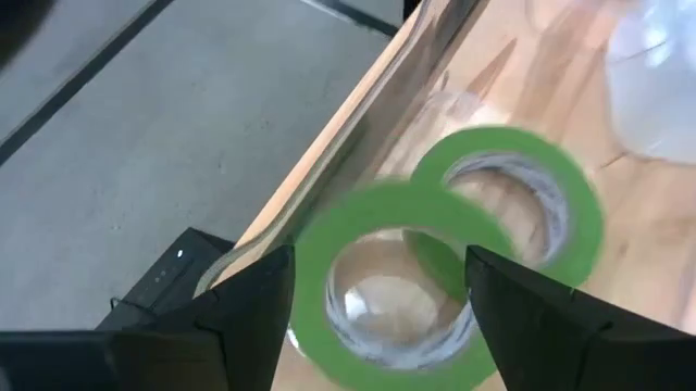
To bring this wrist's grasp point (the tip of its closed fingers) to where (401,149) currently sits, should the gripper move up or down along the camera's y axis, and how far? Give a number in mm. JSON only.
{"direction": "up", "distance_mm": 57}

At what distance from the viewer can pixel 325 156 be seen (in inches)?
10.07

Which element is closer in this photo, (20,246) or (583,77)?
(583,77)

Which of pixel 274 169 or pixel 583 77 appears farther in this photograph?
pixel 274 169

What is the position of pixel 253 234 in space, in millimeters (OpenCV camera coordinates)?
(-67, 24, 247)

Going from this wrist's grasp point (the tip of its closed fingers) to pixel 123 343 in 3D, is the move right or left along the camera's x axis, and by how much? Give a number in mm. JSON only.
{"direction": "left", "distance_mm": 34}

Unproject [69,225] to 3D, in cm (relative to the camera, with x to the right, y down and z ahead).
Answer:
(-94.4, 8.8, 117.0)

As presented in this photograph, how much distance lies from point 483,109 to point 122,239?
1.23 metres

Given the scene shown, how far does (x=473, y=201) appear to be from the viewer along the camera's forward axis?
251 millimetres

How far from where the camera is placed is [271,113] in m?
1.28

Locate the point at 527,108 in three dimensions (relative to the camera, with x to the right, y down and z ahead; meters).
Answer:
(0.140, -0.072, 0.276)

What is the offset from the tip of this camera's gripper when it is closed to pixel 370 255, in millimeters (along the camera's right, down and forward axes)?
(4, 20, 132)

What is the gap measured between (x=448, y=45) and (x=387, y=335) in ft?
0.79

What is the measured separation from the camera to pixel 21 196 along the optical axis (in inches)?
47.87

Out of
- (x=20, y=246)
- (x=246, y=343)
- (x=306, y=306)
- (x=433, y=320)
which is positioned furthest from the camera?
(x=20, y=246)

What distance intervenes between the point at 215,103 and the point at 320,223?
1.26 meters

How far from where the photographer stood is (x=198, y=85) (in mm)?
1345

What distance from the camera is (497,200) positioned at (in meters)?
0.25

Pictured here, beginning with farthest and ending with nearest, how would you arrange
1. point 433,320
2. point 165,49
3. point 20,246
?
point 165,49 > point 20,246 > point 433,320

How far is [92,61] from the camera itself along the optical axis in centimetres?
141.2

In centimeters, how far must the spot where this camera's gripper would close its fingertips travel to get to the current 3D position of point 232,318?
5.6

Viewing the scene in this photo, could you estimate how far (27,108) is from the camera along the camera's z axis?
52.89 inches

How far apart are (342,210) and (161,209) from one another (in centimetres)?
115.8

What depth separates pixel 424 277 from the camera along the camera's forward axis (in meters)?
0.23

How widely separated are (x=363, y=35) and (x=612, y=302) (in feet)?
4.52

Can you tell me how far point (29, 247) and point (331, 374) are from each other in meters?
1.42
